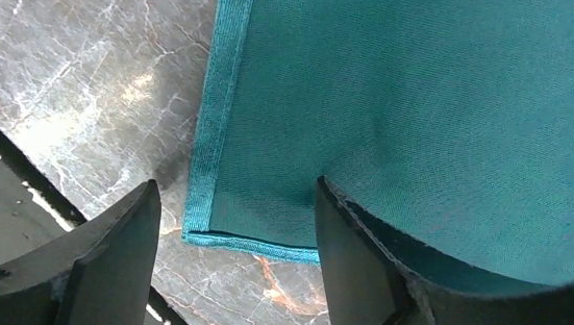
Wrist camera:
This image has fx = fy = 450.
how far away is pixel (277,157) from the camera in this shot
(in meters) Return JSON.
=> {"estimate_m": 0.146}
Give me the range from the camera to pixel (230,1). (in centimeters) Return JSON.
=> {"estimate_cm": 11.5}
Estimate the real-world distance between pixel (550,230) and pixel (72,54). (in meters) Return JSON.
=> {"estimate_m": 0.170}
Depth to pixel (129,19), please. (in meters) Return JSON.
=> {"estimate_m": 0.118}
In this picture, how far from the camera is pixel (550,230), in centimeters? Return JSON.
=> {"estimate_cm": 17.0}
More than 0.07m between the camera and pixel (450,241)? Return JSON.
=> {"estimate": true}
